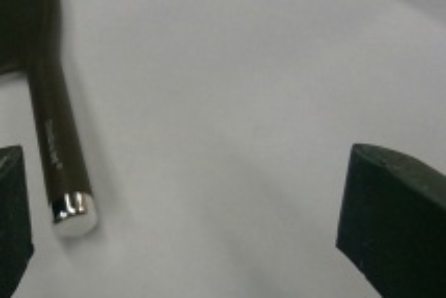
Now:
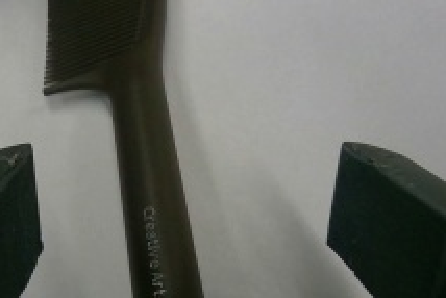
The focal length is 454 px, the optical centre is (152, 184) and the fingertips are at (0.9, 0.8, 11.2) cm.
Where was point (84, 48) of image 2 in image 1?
[9, 47]
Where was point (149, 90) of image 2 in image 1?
[49, 62]
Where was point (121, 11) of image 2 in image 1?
[31, 21]
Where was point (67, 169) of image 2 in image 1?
[4, 131]
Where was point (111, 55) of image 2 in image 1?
[26, 48]
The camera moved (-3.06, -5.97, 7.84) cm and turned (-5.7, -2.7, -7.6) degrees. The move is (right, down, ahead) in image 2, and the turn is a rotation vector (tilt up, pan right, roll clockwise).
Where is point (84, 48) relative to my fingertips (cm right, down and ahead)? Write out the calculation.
Match in image 1: (9, 47)
Lens distortion: small
Without the rotation = (9, 47) rotated by (5.7, 2.7, 7.6) degrees = (50, -19)
Disparity in y = -19 - 48 = -67 px
Pixels from centre = -19 - 184 = -203 px
Depth = (focal length * move down - pixels from centre * move ahead) / disparity = (454 * (-5.97) - (-203) * 7.84) / (-67) = (-2710.38 - (-1591.52)) / (-67) = -1118.86 / (-67) = 16.7 cm
Right of the camera = (x - centre x) * depth / focal length = (84 - 152) * 16.7 / 454 = -2.5 cm
Down from the camera = (y - centre y) * depth / focal length = (48 - 184) * 16.7 / 454 = -5.0 cm
From the fingertips = (right, down, depth) - fingertips = (-2.5, -5.0, 16.7) - (0.9, 0.8, 11.2) = (-3.4, -5.8, 5.5) cm
Between the fingers? no
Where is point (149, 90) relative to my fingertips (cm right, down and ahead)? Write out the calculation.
Match in image 1: (49, 62)
Lens distortion: small
Without the rotation = (49, 62) rotated by (5.7, 2.7, 7.6) degrees = (89, 2)
Disparity in y = 2 - 90 = -88 px
Pixels from centre = 2 - 184 = -182 px
Depth = (focal length * move down - pixels from centre * move ahead) / disparity = (454 * (-5.97) - (-182) * 7.84) / (-88) = (-2710.38 - (-1426.88)) / (-88) = -1283.5 / (-88) = 14.6 cm
Right of the camera = (x - centre x) * depth / focal length = (149 - 152) * 14.6 / 454 = -0.1 cm
Down from the camera = (y - centre y) * depth / focal length = (90 - 184) * 14.6 / 454 = -3.0 cm
From the fingertips = (right, down, depth) - fingertips = (-0.1, -3.0, 14.6) - (0.9, 0.8, 11.2) = (-1.0, -3.8, 3.4) cm
Between the fingers? no
